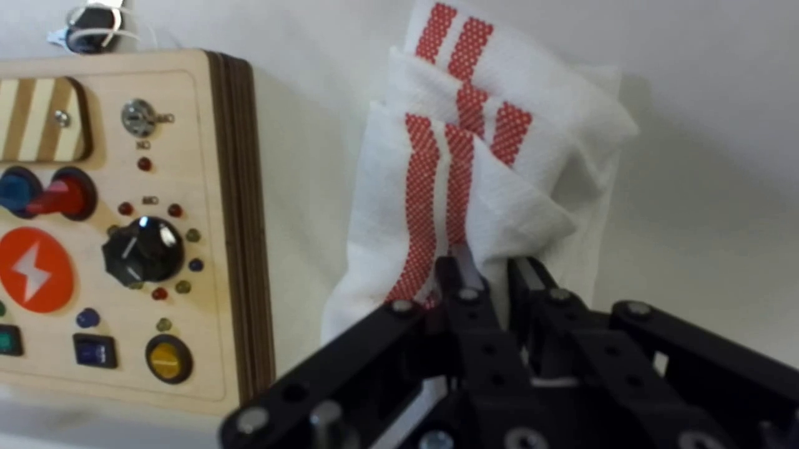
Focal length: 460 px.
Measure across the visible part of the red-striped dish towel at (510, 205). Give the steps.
Actual size ≈ 9.2 cm
Endpoints: (358, 162), (600, 231)
Apparent size = √((600 − 358)² + (231 − 162)²) = 252 px
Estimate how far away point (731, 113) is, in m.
0.157
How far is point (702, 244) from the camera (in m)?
0.168
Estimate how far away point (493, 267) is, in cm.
15.0
